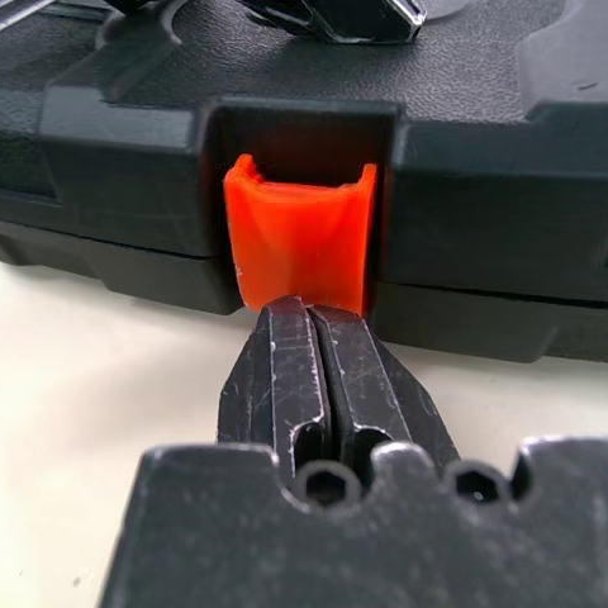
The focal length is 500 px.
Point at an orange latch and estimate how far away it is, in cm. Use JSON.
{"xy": [299, 237], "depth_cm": 8.8}
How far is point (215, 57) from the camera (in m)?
0.107
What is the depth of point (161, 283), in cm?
12.9
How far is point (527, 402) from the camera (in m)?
0.111
